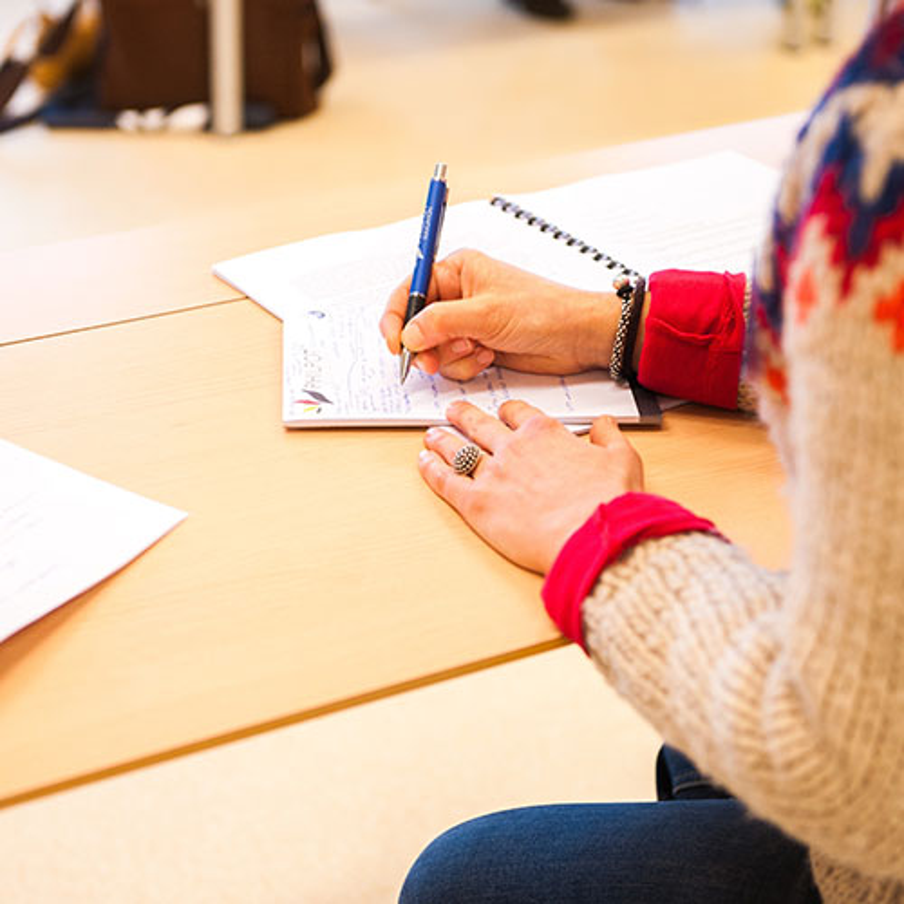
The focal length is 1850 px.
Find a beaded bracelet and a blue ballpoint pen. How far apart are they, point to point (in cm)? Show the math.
Beaded bracelet: pixel (626, 324), depth ≈ 108.5 cm
Blue ballpoint pen: pixel (425, 254), depth ≈ 110.3 cm
Offset in the image plane ≈ 12.6 cm
Depth offset = 110.3 − 108.5 = 1.8 cm
Straight-line distance = √(offset in the image plane² + depth offset²) = √(12.6² + 1.8²) = 12.7 cm
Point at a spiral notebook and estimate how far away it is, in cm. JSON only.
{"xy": [512, 235], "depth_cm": 122.4}
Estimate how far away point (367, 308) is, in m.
1.158
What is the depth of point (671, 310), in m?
1.091
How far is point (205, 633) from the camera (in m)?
0.916
